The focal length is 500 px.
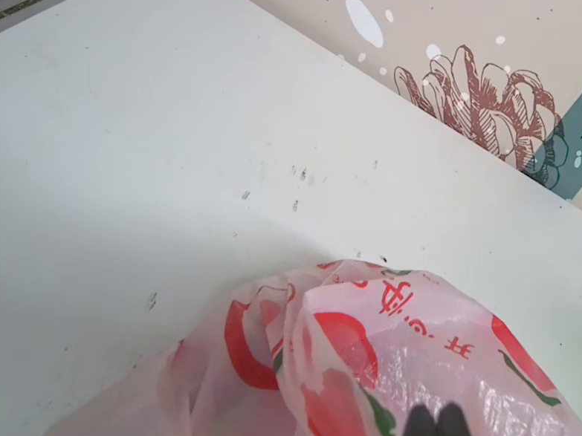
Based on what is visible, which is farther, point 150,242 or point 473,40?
point 473,40

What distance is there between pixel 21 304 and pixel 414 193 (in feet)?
1.06

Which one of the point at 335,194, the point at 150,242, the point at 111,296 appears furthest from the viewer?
the point at 335,194

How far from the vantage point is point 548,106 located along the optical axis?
57.9 centimetres

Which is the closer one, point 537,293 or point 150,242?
point 150,242

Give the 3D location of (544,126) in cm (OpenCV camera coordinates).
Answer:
(33.1, -11.0, 59.7)

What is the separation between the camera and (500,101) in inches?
23.41

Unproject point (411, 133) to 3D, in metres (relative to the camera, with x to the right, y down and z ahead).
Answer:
(0.140, -0.092, 0.568)

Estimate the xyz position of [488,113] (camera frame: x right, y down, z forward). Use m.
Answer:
(0.256, -0.127, 0.608)

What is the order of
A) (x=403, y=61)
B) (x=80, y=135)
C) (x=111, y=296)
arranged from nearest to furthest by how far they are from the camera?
(x=111, y=296) → (x=80, y=135) → (x=403, y=61)

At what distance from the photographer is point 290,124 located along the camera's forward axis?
0.49 m

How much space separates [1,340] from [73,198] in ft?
0.30

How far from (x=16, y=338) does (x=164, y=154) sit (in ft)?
0.49

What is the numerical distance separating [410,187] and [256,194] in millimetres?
171

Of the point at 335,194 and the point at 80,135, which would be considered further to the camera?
the point at 335,194

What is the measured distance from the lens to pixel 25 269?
32.5cm

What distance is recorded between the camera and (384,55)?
1.986ft

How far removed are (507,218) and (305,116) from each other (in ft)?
0.83

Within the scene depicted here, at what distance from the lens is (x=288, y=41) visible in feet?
1.90

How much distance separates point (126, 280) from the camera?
1.117ft

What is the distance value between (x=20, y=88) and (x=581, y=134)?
0.59 meters

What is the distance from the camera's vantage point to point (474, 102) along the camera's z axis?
605mm

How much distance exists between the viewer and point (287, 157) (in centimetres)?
46.0
